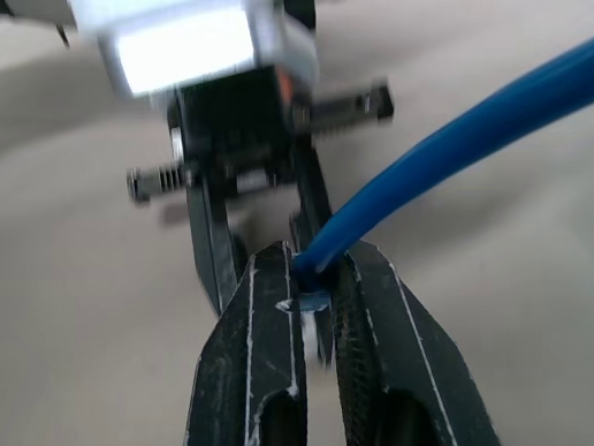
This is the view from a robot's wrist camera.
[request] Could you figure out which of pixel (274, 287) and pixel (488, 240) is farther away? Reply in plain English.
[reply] Comparing pixel (488, 240) and pixel (274, 287), the more distant object is pixel (488, 240).
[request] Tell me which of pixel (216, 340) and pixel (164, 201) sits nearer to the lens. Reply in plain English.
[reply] Between pixel (164, 201) and pixel (216, 340), the nearer to the camera turns out to be pixel (216, 340).
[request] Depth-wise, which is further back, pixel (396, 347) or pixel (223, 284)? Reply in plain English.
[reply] Comparing pixel (223, 284) and pixel (396, 347), the more distant object is pixel (223, 284).
